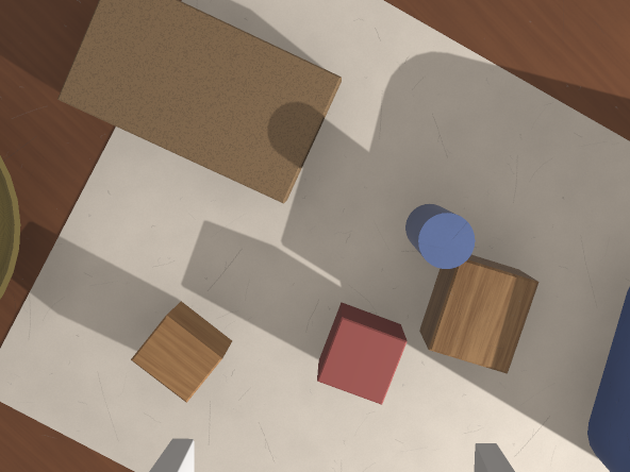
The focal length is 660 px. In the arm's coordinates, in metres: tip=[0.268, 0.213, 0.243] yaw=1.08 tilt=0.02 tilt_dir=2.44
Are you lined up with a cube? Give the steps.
Cube: at (361, 353)
Spot straight below the gripper: (335, 288)
Gap right in the picture ≈ 0.013 m
Gap up in the picture ≈ -0.027 m
Picture right, in the arm's axes = (cos(yaw), sin(yaw)) = (cos(1.08), sin(1.08)) = (0.471, 0.882)
Picture up, in the arm's axes = (-sin(yaw), cos(yaw)) = (-0.882, 0.471)
Move = gap right * picture right + gap up * picture up = 0.013 * (0.471, 0.882) + (-0.027) * (-0.882, 0.471) = (0.030, -0.001) m
Goal = tip + move = (0.268, 0.213) + (0.030, -0.001) = (0.298, 0.212) m
Distance to move = sqrt(0.030^2 + (-0.001)^2) = 0.030 m
Lined up (within 0.02 m)? 0.030 >= 0.02, so no
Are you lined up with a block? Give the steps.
Block: at (478, 313)
Spot straight below the gripper: (335, 288)
Gap right in the picture ≈ 0.073 m
Gap up in the picture ≈ -0.004 m
Picture right, in the arm's axes = (cos(yaw), sin(yaw)) = (cos(1.08), sin(1.08)) = (0.471, 0.882)
Picture up, in the arm's axes = (-sin(yaw), cos(yaw)) = (-0.882, 0.471)
Move = gap right * picture right + gap up * picture up = 0.073 * (0.471, 0.882) + (-0.004) * (-0.882, 0.471) = (0.038, 0.063) m
Goal = tip + move = (0.268, 0.213) + (0.038, 0.063) = (0.306, 0.276) m
Distance to move = sqrt(0.038^2 + 0.063^2) = 0.074 m
Lined up (within 0.02 m)? 0.074 >= 0.02, so no
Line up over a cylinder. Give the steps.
Cylinder: at (440, 236)
Spot straight below the gripper: (335, 288)
Gap right in the picture ≈ 0.049 m
Gap up in the picture ≈ 0.038 m
Picture right, in the arm's axes = (cos(yaw), sin(yaw)) = (cos(1.08), sin(1.08)) = (0.471, 0.882)
Picture up, in the arm's axes = (-sin(yaw), cos(yaw)) = (-0.882, 0.471)
Move = gap right * picture right + gap up * picture up = 0.049 * (0.471, 0.882) + 0.038 * (-0.882, 0.471) = (-0.010, 0.061) m
Goal = tip + move = (0.268, 0.213) + (-0.010, 0.061) = (0.258, 0.274) m
Distance to move = sqrt((-0.010)^2 + 0.061^2) = 0.062 m
Already lined up (within 0.02 m)? 0.062 >= 0.02, so no
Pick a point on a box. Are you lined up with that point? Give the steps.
Box: at (199, 87)
Spot straight below the gripper: (335, 288)
Gap right in the picture ≈ -0.071 m
Gap up in the picture ≈ 0.108 m
Picture right, in the arm's axes = (cos(yaw), sin(yaw)) = (cos(1.08), sin(1.08)) = (0.471, 0.882)
Picture up, in the arm's axes = (-sin(yaw), cos(yaw)) = (-0.882, 0.471)
Move = gap right * picture right + gap up * picture up = -0.071 * (0.471, 0.882) + 0.108 * (-0.882, 0.471) = (-0.129, -0.012) m
Goal = tip + move = (0.268, 0.213) + (-0.129, -0.012) = (0.139, 0.201) m
Distance to move = sqrt((-0.129)^2 + (-0.012)^2) = 0.130 m
Lined up (within 0.02 m)? 0.130 >= 0.02, so no
